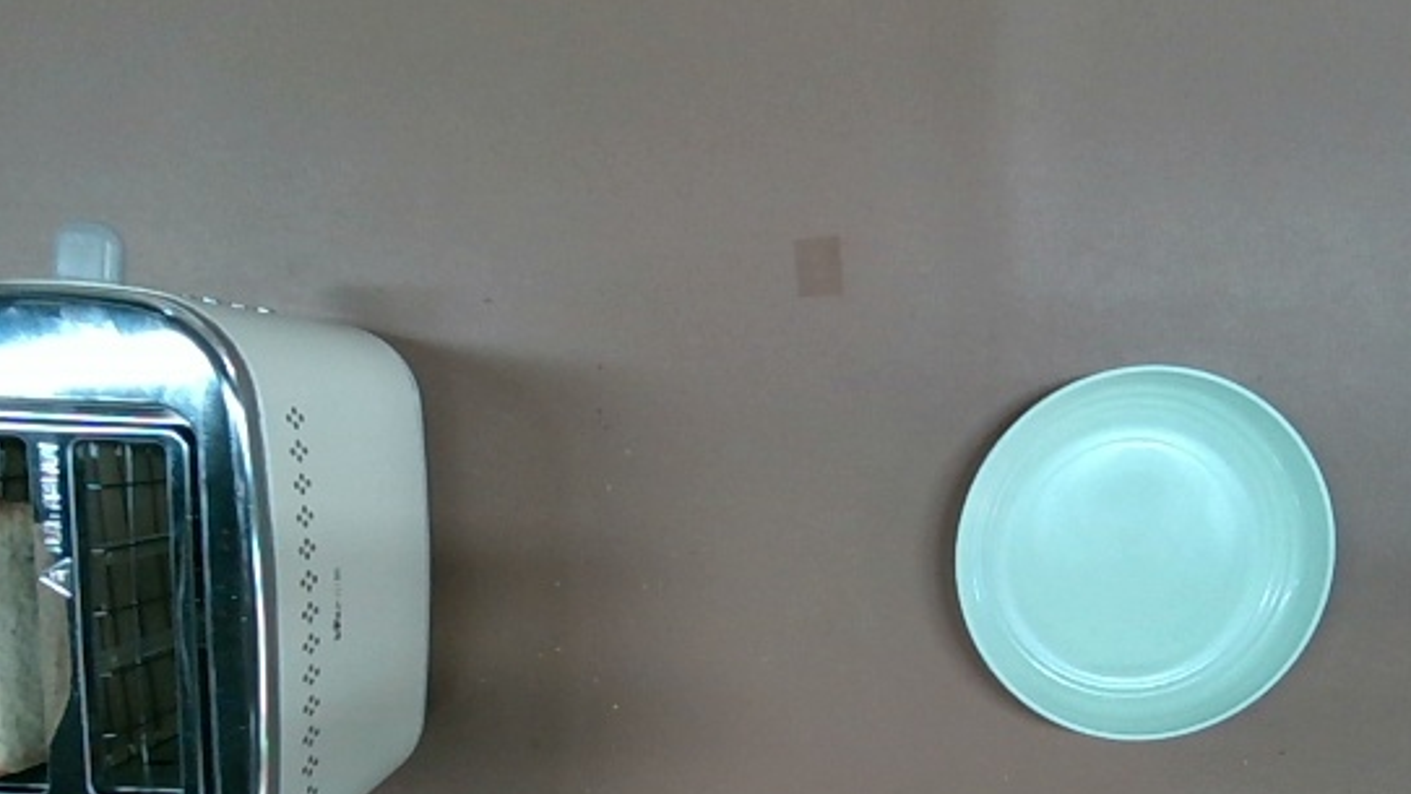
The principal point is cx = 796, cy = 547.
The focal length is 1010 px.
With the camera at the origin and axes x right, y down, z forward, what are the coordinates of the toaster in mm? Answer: (-214, -32, 366)
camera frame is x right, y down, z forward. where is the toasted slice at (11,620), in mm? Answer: (-297, 28, 378)
